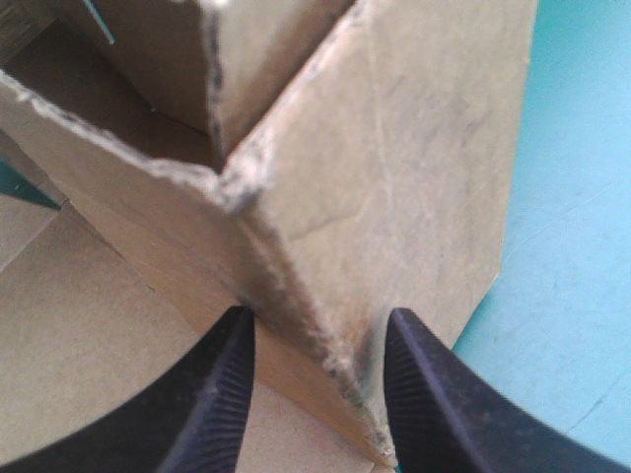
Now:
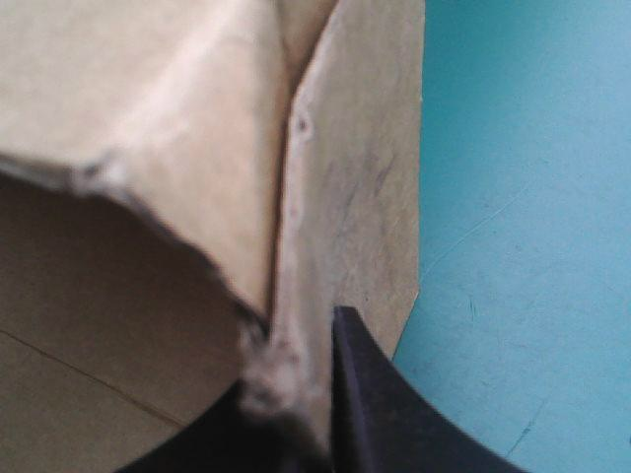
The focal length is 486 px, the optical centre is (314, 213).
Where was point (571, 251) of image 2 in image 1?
out of view
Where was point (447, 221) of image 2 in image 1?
[537, 204]
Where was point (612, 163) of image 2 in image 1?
out of view
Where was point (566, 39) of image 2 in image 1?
out of view
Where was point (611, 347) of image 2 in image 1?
out of view
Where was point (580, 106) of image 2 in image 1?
out of view
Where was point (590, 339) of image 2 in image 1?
out of view
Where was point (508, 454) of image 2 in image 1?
[579, 420]
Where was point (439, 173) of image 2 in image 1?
[532, 159]
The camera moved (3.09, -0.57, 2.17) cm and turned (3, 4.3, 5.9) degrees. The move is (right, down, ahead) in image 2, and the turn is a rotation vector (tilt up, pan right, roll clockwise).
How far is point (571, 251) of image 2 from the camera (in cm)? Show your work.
In image 1: out of view, so can't triangulate
Depth ≈ 22.6 cm
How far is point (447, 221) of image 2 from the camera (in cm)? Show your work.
In image 1: (537, 204)
Lens distortion: small
Corrected for the turn = (537, 204) rotated by (-3, -4.3, -5.9) degrees = (493, 209)
Disparity in x = 493 - 447 = 46 px
Pixels from centre = 493 - 314 = 179 px
Depth = (focal length · move right - pixels from centre · move ahead) / disparity = (486 · 3.09 - 179 · 2.17) / 46 = (1501.74 - 388.43) / 46 = 1113.31 / 46 = 24.2 cm
